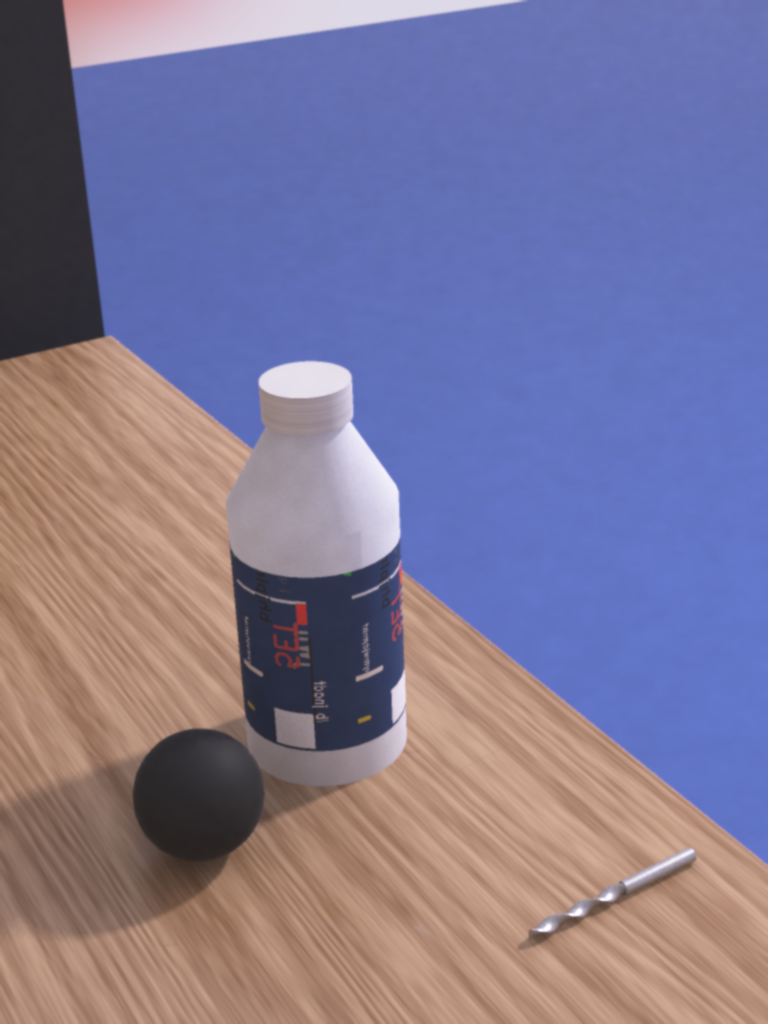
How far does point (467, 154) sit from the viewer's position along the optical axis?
12.919 ft

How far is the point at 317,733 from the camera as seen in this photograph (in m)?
0.541

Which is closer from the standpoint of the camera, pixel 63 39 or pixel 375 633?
pixel 375 633

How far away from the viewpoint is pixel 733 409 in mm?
2540

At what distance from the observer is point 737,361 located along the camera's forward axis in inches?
106.85

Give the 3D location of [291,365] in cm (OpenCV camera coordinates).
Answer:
(-3.1, -4.8, 52.2)

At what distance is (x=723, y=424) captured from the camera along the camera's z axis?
2491 millimetres

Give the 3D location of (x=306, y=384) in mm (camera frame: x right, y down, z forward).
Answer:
(-25, -41, 507)

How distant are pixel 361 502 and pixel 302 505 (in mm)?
20

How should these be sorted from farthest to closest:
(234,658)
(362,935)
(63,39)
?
(63,39)
(234,658)
(362,935)

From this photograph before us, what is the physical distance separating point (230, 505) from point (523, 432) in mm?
1989

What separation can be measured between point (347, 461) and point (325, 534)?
0.98 inches

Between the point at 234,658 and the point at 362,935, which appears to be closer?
the point at 362,935

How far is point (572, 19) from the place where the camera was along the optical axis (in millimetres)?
5407

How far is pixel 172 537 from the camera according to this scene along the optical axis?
716mm

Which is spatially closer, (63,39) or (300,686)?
(300,686)

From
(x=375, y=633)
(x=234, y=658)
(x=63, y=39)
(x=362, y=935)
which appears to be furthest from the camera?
(x=63, y=39)

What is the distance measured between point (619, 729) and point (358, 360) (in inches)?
45.54

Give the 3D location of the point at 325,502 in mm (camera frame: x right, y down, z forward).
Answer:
(-19, -3, 506)

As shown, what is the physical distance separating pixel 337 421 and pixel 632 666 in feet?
4.732

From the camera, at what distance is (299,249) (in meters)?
3.327

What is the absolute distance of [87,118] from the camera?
439.9 centimetres

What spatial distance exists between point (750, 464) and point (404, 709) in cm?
188.3
